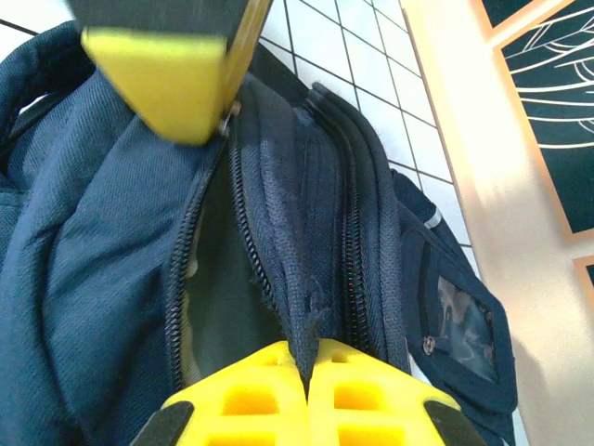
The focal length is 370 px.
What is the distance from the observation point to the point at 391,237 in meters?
0.107

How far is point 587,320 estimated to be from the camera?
17.65 inches

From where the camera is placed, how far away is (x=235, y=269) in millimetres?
107

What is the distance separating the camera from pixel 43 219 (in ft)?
0.311

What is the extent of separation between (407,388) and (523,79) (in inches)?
24.28

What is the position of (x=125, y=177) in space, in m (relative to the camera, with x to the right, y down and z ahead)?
(-0.049, -0.014, 0.104)

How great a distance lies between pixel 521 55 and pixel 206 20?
2.026 ft

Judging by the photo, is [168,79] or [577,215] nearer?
[168,79]

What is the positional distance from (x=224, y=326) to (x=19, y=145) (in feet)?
0.367

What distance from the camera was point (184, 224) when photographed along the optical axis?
0.102 metres

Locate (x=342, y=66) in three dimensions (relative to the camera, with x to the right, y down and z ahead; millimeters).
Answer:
(58, -203, 462)

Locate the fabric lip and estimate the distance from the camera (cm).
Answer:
(302,325), 7.8 cm

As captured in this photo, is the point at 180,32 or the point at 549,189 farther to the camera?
the point at 549,189

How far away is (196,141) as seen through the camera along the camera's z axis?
0.380 ft

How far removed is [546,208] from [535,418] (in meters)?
0.275

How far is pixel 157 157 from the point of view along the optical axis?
11.0 centimetres

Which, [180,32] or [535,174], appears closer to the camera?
[180,32]

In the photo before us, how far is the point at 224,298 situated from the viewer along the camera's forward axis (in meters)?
0.106
